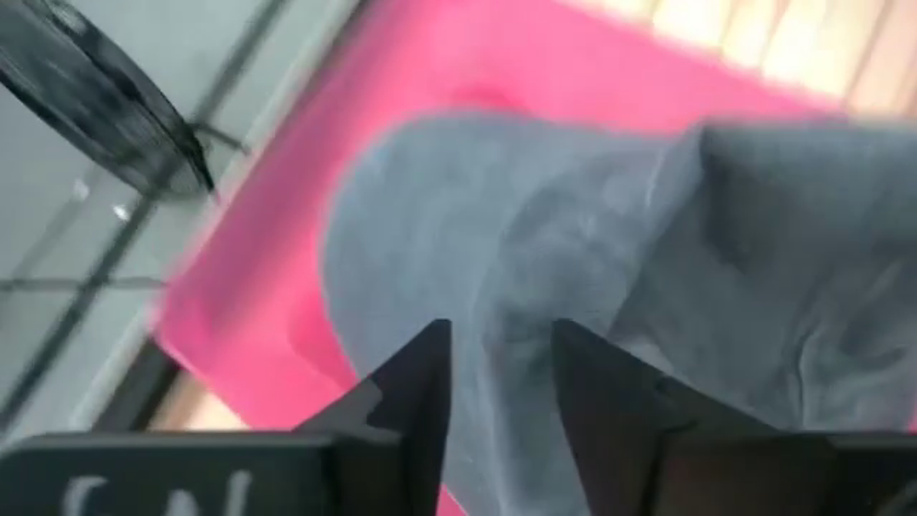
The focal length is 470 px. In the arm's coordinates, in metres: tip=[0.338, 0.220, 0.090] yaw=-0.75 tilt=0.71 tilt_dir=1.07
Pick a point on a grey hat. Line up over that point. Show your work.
Grey hat: at (500, 310)
Where the gripper would land: (505, 343)
Offset right in the image ~ -0.001 m
Offset up in the image ~ 0.007 m
Image right, in the arm's axes = (cos(yaw), sin(yaw)) = (cos(-0.75), sin(-0.75)) = (0.732, -0.682)
Image up, in the arm's axes = (-sin(yaw), cos(yaw)) = (0.682, 0.732)
Move = offset right * image right + offset up * image up = -0.001 * (0.732, -0.682) + 0.007 * (0.682, 0.732) = (0.004, 0.006) m
New position = tip + move = (0.338, 0.220) + (0.004, 0.006) = (0.342, 0.226) m
Length of the move = sqrt(0.004**2 + 0.006**2) = 0.007 m
Already lined up (within 0.02 m)? 0.007 < 0.02, so yes
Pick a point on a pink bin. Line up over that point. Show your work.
Pink bin: at (287, 330)
Where the gripper would land: (505, 343)
Offset right in the image ~ -0.115 m
Offset up in the image ~ 0.024 m
Image right, in the arm's axes = (cos(yaw), sin(yaw)) = (cos(-0.75), sin(-0.75)) = (0.732, -0.682)
Image up, in the arm's axes = (-sin(yaw), cos(yaw)) = (0.682, 0.732)
Move = offset right * image right + offset up * image up = -0.115 * (0.732, -0.682) + 0.024 * (0.682, 0.732) = (-0.068, 0.096) m
New position = tip + move = (0.338, 0.220) + (-0.068, 0.096) = (0.270, 0.316) m
Length of the move = sqrt((-0.068)**2 + 0.096**2) = 0.118 m
Already lined up (within 0.02 m)? 0.118 >= 0.02, so no
